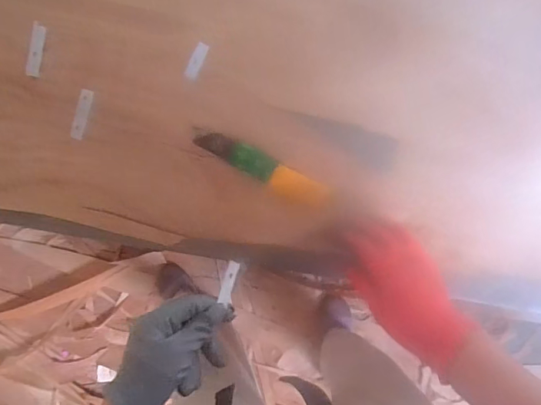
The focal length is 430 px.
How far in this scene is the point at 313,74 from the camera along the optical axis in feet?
1.583

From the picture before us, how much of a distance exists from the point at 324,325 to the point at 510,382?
88.2 cm

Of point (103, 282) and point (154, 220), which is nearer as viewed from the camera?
point (154, 220)

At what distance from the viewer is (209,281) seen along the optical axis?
4.060 feet

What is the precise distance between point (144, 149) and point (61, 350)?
0.986 m

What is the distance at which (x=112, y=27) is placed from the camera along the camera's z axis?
470 millimetres

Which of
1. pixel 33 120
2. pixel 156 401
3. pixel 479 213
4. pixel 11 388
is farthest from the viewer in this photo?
pixel 11 388

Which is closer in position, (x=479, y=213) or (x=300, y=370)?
(x=479, y=213)

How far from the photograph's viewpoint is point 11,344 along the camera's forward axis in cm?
117.1

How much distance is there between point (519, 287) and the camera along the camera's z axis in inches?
19.65

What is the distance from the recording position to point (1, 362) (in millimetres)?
1168

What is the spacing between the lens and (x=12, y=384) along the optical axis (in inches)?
46.39

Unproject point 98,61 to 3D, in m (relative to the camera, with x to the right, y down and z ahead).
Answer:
(-0.185, -0.152, 0.464)

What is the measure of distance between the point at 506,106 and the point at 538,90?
41 millimetres

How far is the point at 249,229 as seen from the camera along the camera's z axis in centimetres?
48.5

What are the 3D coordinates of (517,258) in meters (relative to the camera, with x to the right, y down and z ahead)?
(0.288, 0.065, 0.503)

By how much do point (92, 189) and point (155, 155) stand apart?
0.254ft

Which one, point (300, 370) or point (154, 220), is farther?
point (300, 370)

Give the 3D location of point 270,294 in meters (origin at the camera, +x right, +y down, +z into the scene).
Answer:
(0.001, 0.258, 1.206)

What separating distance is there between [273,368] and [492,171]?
0.908m

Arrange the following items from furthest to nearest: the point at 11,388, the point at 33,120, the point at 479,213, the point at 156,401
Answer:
1. the point at 11,388
2. the point at 479,213
3. the point at 33,120
4. the point at 156,401

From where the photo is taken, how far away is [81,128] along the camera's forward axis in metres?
0.466

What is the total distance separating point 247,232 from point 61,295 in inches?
36.89
